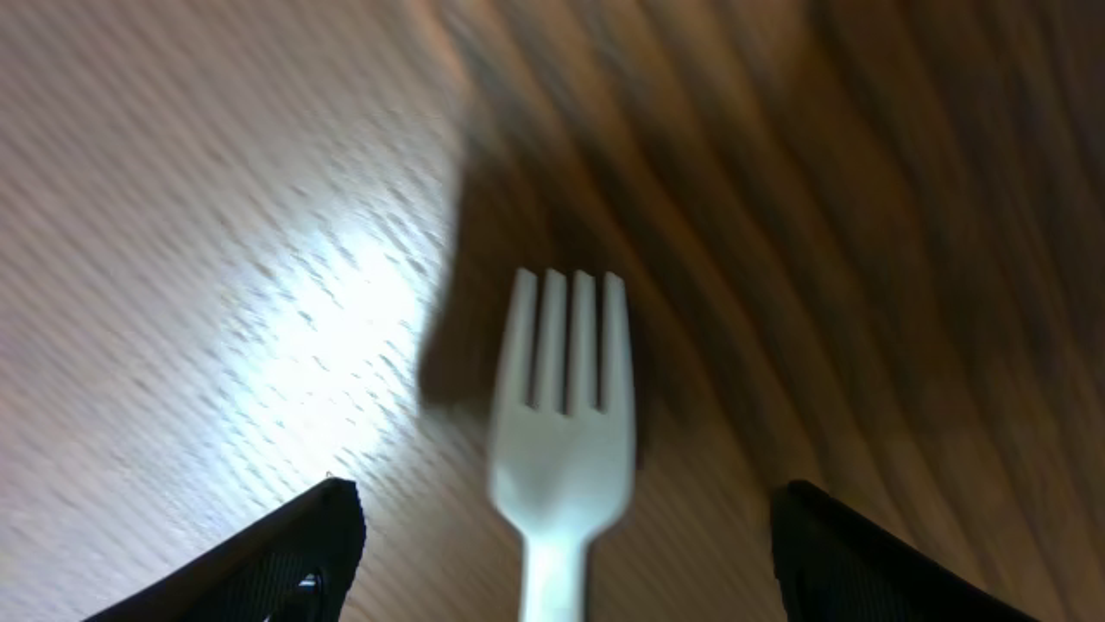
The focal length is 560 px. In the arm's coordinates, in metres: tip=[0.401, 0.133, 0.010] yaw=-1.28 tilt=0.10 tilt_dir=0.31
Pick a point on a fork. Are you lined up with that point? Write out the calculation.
Fork: at (561, 446)
Where the gripper would land: (551, 469)
Gap right in the picture ≈ 0.002 m
Gap up in the picture ≈ 0.005 m
Picture right, in the arm's axes = (cos(yaw), sin(yaw)) = (cos(-1.28), sin(-1.28)) = (0.287, -0.958)
Picture up, in the arm's axes = (-sin(yaw), cos(yaw)) = (0.958, 0.287)
Move = gap right × picture right + gap up × picture up = 0.002 × (0.287, -0.958) + 0.005 × (0.958, 0.287) = (0.005, 0.000) m
Target = tip + move = (0.401, 0.133) + (0.005, 0.000) = (0.406, 0.133) m
Length of the move = √(0.005² + 0.000²) = 0.005 m
Lined up (within 0.02 m)? 0.005 < 0.02, so yes
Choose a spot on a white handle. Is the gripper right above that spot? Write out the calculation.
White handle: at (555, 579)
Where the gripper would land: (551, 469)
Gap right in the picture ≈ 0.001 m
Gap up in the picture ≈ -0.027 m
Picture right, in the arm's axes = (cos(yaw), sin(yaw)) = (cos(-1.28), sin(-1.28)) = (0.287, -0.958)
Picture up, in the arm's axes = (-sin(yaw), cos(yaw)) = (0.958, 0.287)
Move = gap right × picture right + gap up × picture up = 0.001 × (0.287, -0.958) + (-0.027) × (0.958, 0.287) = (-0.026, -0.009) m
Target = tip + move = (0.401, 0.133) + (-0.026, -0.009) = (0.375, 0.124) m
Length of the move = √((-0.026)² + (-0.009)²) = 0.028 m
Lined up (within 0.02 m)? 0.028 ≥ 0.02, so no
